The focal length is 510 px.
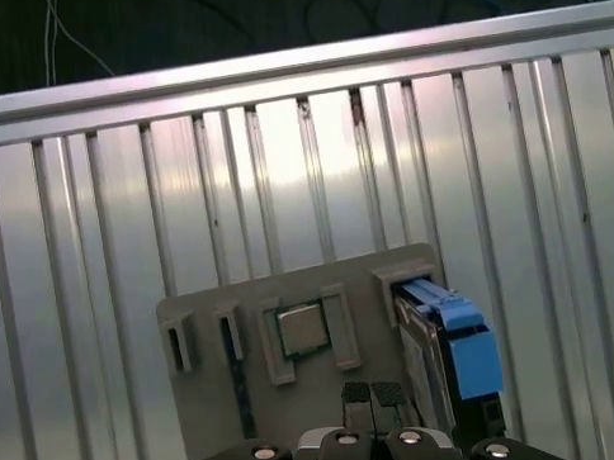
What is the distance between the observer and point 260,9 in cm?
119.1

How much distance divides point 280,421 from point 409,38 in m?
0.301

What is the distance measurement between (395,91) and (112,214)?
0.231 m

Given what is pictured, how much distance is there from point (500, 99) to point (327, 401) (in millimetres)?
261

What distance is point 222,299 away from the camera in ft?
1.218

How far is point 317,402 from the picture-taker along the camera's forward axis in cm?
37.0

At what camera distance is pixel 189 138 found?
0.380 meters

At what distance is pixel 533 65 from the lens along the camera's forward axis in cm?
37.5

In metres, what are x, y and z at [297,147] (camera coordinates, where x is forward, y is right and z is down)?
(0.379, -0.007, -0.062)

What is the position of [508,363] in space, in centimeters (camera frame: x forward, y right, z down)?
(37.6, 15.3, 10.1)

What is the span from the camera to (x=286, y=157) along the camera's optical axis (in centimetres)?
37.9

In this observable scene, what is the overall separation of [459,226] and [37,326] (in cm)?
32.3

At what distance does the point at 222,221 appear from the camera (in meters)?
0.382

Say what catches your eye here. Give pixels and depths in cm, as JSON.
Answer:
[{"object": "chip", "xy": [302, 332], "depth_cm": 36.1}, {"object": "disk", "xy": [449, 337], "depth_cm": 21.9}]

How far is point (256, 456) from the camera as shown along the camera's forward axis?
4.39 inches

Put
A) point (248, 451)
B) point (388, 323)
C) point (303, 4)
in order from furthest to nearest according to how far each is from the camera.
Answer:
point (303, 4) > point (388, 323) > point (248, 451)

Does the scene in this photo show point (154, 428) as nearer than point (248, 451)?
No

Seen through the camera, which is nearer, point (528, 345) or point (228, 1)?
point (528, 345)
